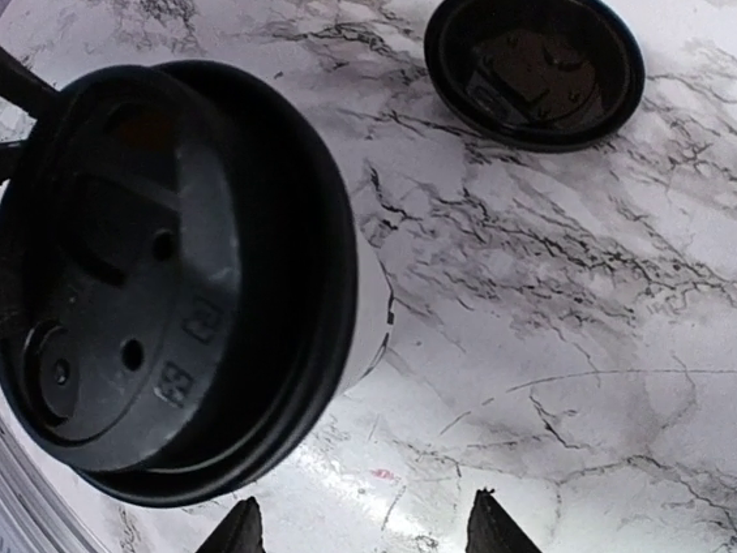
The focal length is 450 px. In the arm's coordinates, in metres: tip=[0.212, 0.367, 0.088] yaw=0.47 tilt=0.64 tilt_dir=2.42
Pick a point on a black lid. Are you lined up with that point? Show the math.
Black lid: pixel (534, 63)
Going straight down, the gripper lands at: (416, 452)
Offset right in the picture ≈ 0.060 m
Offset up in the picture ≈ 0.159 m
Picture right, in the arm's axes = (cos(yaw), sin(yaw)) = (cos(0.47), sin(0.47)) = (0.892, 0.453)
Picture up, in the arm's axes = (-sin(yaw), cos(yaw)) = (-0.453, 0.892)
Move = offset right · picture right + offset up · picture up = 0.060 · (0.892, 0.453) + 0.159 · (-0.453, 0.892) = (-0.019, 0.169) m
New position = tip + move = (0.212, 0.367) + (-0.019, 0.169) = (0.193, 0.536) m
Distance to move = √((-0.019)² + 0.169²) = 0.170 m
Lined up (within 0.02 m)? 0.170 ≥ 0.02, so no
